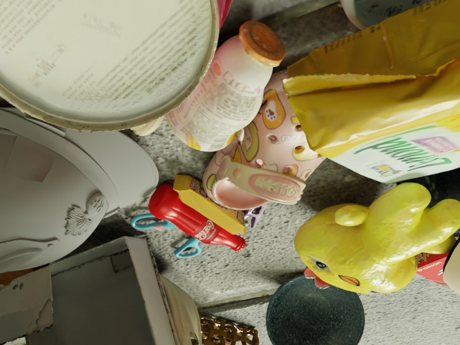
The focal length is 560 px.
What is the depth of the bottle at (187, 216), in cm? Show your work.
Endpoints: (156, 188), (241, 250)
True span ~ 11.3 cm
Apparent span = sqrt((241 - 156)**2 + (250 - 188)**2) = 105 px
Depth = focal length * true span / apparent span = 560 * 11.3 / 105 = 60.3 cm
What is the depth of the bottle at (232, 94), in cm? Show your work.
Endpoints: (273, 31), (185, 145)
True span ~ 10.8 cm
Apparent span = sqrt((273 - 185)**2 + (145 - 31)**2) = 144 px
Depth = focal length * true span / apparent span = 560 * 10.8 / 144 = 42.0 cm
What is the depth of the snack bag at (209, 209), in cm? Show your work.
Endpoints: (174, 180), (245, 227)
True span ~ 8.9 cm
Apparent span = sqrt((245 - 174)**2 + (227 - 180)**2) = 85 px
Depth = focal length * true span / apparent span = 560 * 8.9 / 85 = 58.6 cm
